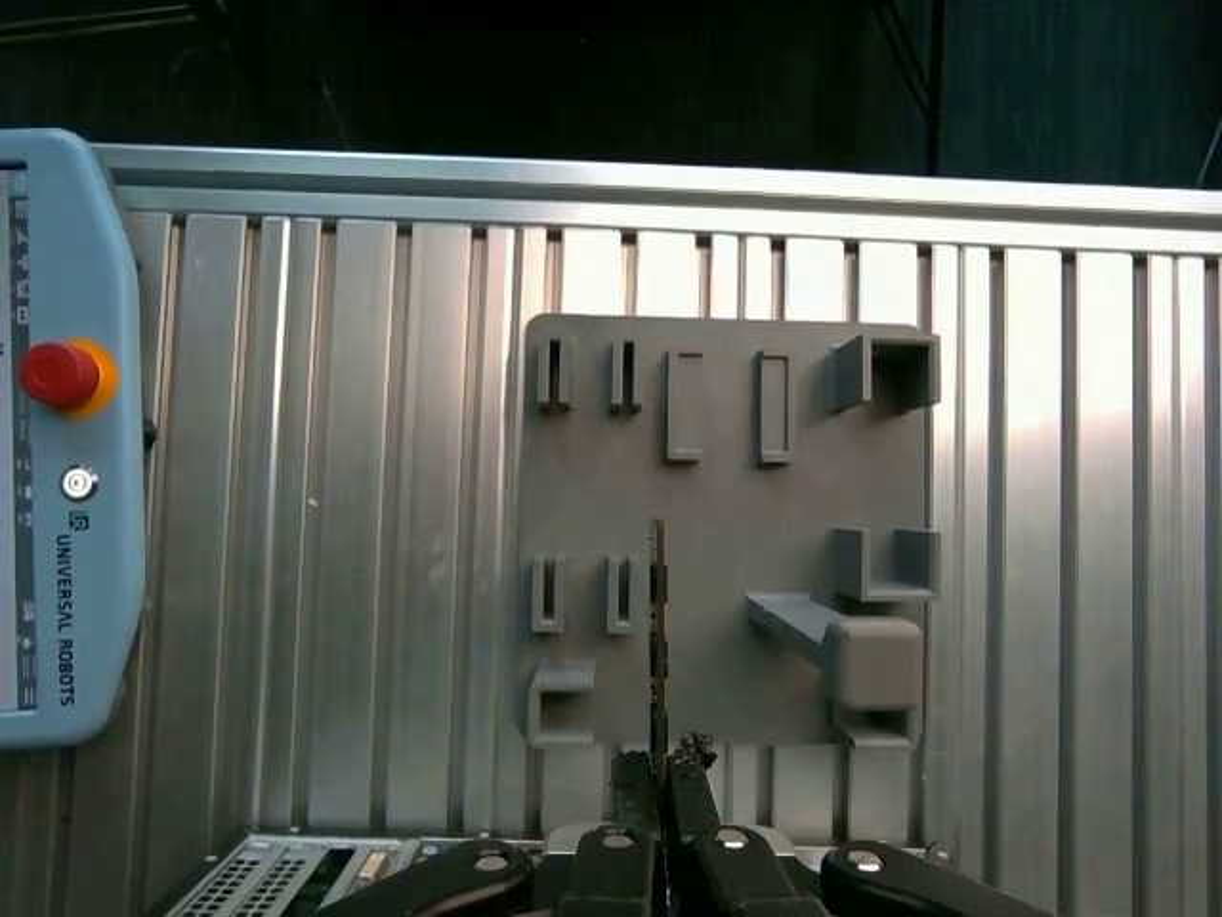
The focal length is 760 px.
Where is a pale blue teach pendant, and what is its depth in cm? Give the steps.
Pixel: (60, 478)
Endpoints: (72, 136), (72, 744)
Size in pixels = 744 - 136 = 608 px
Actual size ~ 28.5 cm
Depth = focal length * actual size / size in pixels = 760 * 28.5 / 608 = 35.6 cm
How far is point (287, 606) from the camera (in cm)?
38.1
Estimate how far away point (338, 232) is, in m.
0.39
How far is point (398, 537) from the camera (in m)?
0.39
